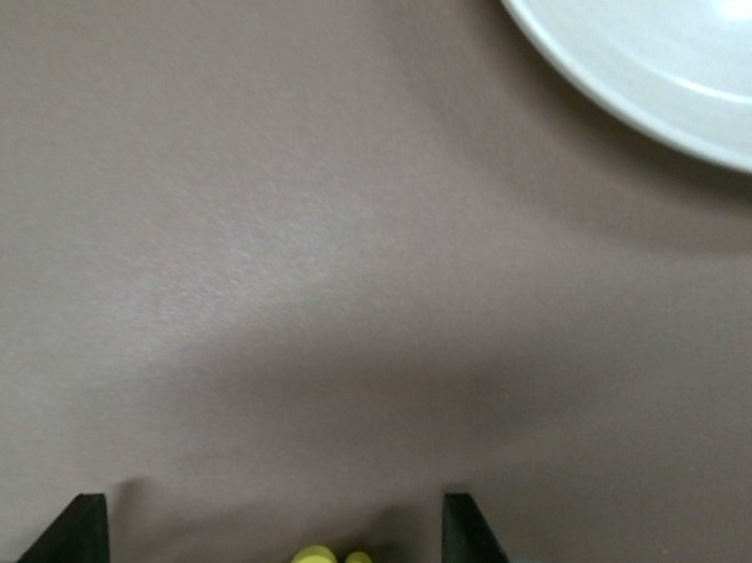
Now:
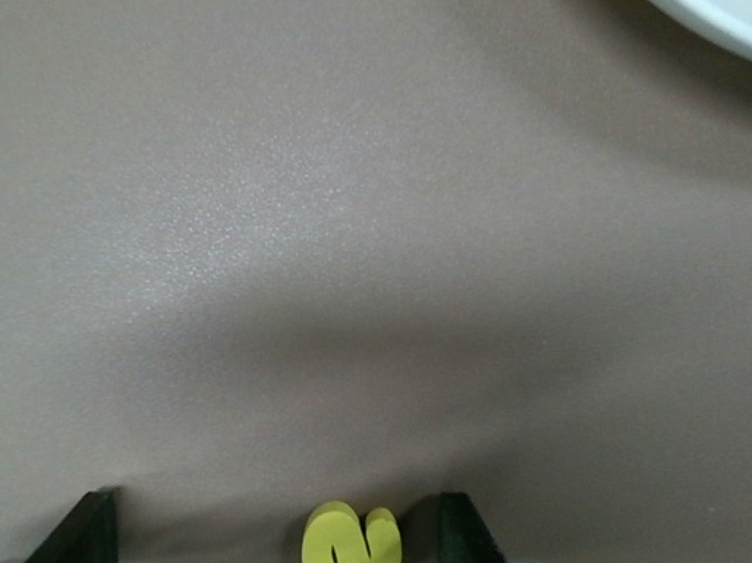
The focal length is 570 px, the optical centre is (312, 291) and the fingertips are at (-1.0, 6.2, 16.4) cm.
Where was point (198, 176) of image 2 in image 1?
[192, 245]
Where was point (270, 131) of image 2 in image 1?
[257, 205]
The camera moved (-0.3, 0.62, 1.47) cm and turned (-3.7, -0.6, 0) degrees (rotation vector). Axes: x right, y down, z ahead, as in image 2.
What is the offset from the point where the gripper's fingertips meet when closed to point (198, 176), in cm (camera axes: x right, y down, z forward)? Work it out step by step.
Match in image 1: (192, 245)
Lens distortion: small
Without the rotation = (192, 245) rotated by (3.7, 0.6, 0) degrees = (197, 208)
Disparity in y = 208 − 176 = 32 px
Pixels from centre = 208 − 291 = -83 px
Depth = (focal length × move down − pixels from centre × move ahead) ÷ disparity = (570 × 0.62 − (-83) × 1.47) ÷ 32 = (353.4 − (-122.01)) ÷ 32 = 475.41 ÷ 32 = 14.9 cm
Right of the camera = (x − centre x) × depth ÷ focal length = (198 − 312) × 14.9 ÷ 570 = -3.0 cm
Down from the camera = (y − centre y) × depth ÷ focal length = (176 − 291) × 14.9 ÷ 570 = -3.0 cm
From the fingertips = (right, down, depth) − fingertips = (-3.0, -3.0, 14.9) − (-1.0, 6.2, 16.4) = (-2.0, -9.2, -1.5) cm
Would closing now pinch that exact spot? no
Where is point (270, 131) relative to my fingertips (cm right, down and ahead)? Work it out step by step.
Match in image 1: (257, 205)
Lens distortion: small
Without the rotation = (257, 205) rotated by (3.7, 0.6, 0) degrees = (262, 167)
Disparity in y = 167 − 131 = 36 px
Pixels from centre = 167 − 291 = -124 px
Depth = (focal length × move down − pixels from centre × move ahead) ÷ disparity = (570 × 0.62 − (-124) × 1.47) ÷ 36 = (353.4 − (-182.28)) ÷ 36 = 535.68 ÷ 36 = 14.9 cm
Right of the camera = (x − centre x) × depth ÷ focal length = (270 − 312) × 14.9 ÷ 570 = -1.1 cm
Down from the camera = (y − centre y) × depth ÷ focal length = (131 − 291) × 14.9 ÷ 570 = -4.2 cm
From the fingertips = (right, down, depth) − fingertips = (-1.1, -4.2, 14.9) − (-1.0, 6.2, 16.4) = (-0.1, -10.4, -1.5) cm
Would closing now pinch that exact spot? no
